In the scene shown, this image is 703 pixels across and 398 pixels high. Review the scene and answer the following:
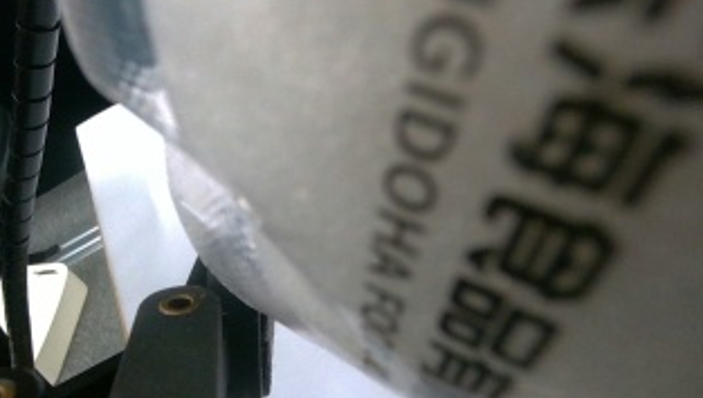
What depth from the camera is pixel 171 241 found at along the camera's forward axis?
0.874ft

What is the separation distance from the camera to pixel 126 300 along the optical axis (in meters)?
0.247

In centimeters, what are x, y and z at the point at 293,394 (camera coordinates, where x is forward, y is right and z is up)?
(20.4, -2.5, -8.3)

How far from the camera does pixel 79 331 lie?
104.2cm

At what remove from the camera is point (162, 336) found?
0.073 meters

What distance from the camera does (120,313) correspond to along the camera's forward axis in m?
0.245

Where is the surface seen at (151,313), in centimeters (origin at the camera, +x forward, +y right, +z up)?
(7.8, -3.3, -1.9)

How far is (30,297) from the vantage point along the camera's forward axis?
104.7cm

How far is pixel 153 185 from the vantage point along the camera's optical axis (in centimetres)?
29.6

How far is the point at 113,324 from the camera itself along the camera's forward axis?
1044 mm
